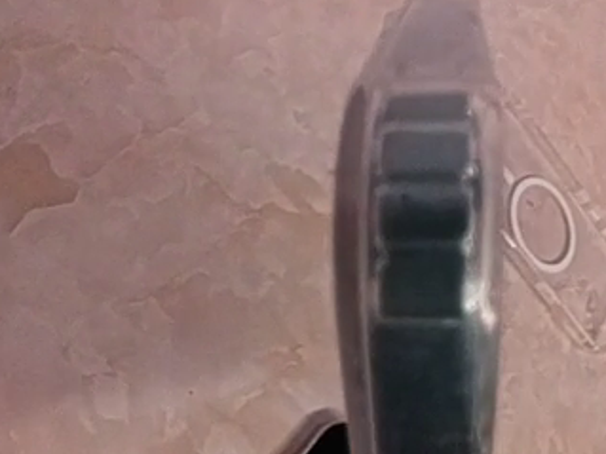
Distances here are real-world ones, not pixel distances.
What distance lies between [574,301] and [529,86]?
0.427ft

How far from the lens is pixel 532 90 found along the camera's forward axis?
381 millimetres

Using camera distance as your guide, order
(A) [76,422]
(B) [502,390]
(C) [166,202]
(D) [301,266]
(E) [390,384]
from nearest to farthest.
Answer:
(E) [390,384]
(A) [76,422]
(C) [166,202]
(D) [301,266]
(B) [502,390]

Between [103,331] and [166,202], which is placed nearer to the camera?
[103,331]

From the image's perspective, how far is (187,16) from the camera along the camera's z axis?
0.886 ft

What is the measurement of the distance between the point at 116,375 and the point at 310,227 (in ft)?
0.33

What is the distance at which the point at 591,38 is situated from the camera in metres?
0.43

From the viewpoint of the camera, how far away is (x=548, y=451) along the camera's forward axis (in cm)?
31.8

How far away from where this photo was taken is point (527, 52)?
1.268ft

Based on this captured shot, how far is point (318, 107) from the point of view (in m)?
0.29

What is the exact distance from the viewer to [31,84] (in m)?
0.23

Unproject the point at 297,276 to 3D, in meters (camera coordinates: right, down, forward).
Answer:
(-0.002, 0.020, 0.268)

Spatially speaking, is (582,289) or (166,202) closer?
(166,202)

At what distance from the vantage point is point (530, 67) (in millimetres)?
384

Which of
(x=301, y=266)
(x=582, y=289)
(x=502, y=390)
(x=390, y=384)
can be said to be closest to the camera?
(x=390, y=384)

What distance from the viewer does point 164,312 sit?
237 millimetres

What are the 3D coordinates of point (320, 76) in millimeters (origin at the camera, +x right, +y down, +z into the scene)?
(7, -67, 298)

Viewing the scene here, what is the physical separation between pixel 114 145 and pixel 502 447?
0.730ft

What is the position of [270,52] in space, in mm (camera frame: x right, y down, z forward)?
(-15, -76, 288)

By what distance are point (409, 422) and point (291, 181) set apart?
0.751ft

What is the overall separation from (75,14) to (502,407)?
0.26m

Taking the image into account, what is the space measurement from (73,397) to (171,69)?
0.13 m

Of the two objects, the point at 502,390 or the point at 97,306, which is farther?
the point at 502,390
